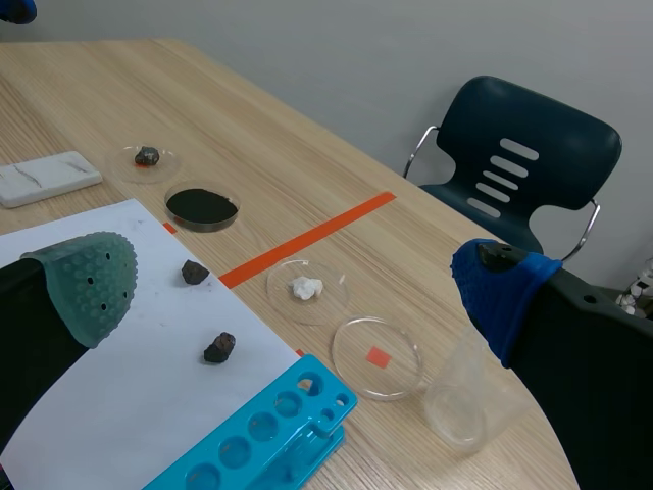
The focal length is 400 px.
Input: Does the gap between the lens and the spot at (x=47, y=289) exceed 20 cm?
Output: No
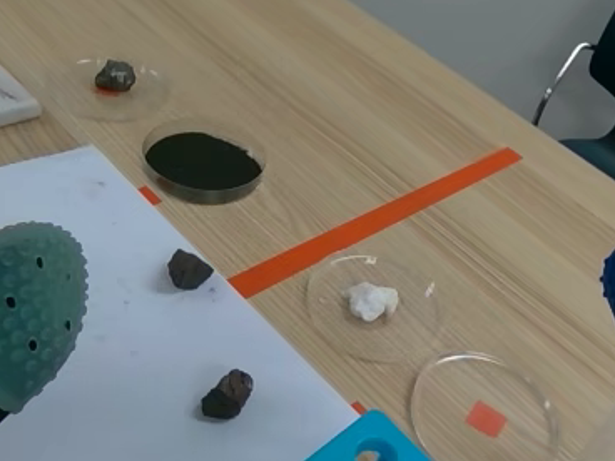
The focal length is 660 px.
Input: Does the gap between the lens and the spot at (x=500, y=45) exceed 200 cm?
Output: No
